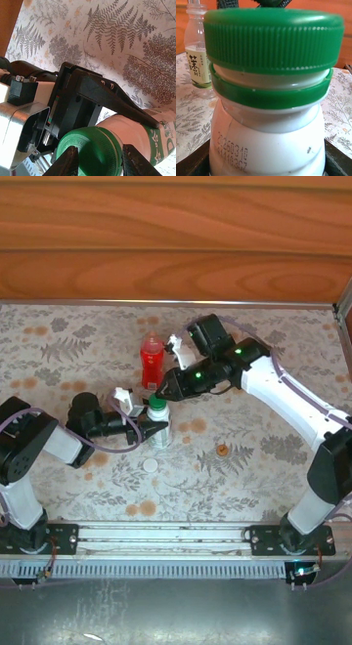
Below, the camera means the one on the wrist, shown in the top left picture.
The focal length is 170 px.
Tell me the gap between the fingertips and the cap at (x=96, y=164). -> Distance is 0.3 in.
